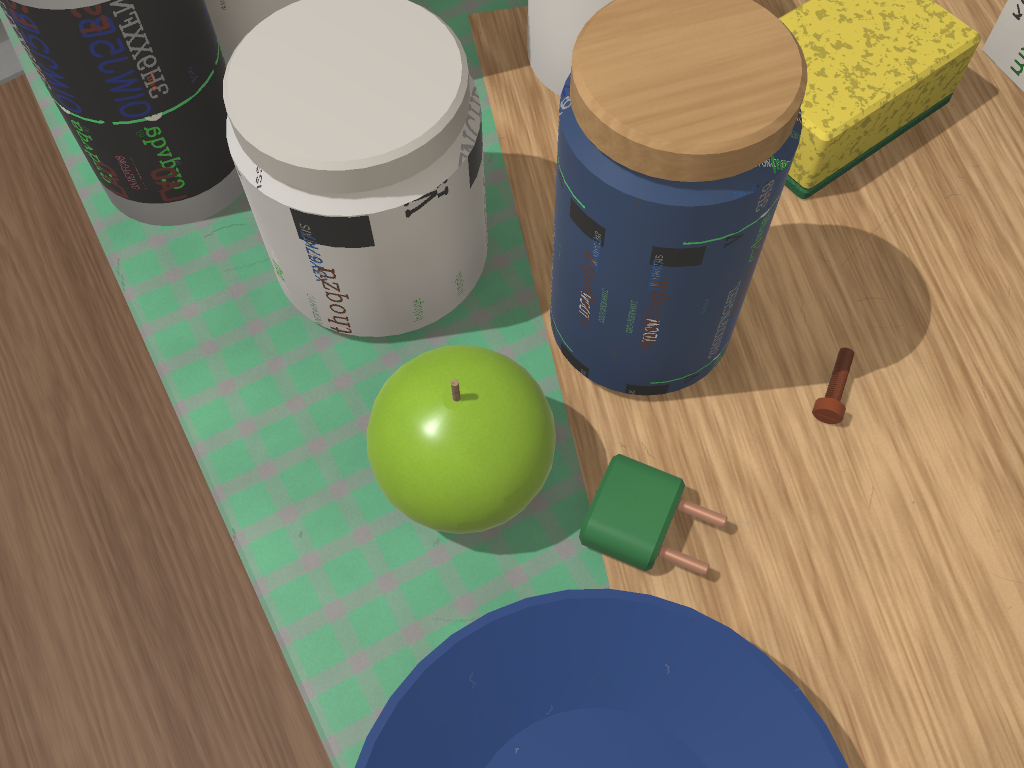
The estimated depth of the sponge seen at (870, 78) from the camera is 410 mm.
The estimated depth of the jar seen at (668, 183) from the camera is 278 mm.
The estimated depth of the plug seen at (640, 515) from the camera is 343 mm.
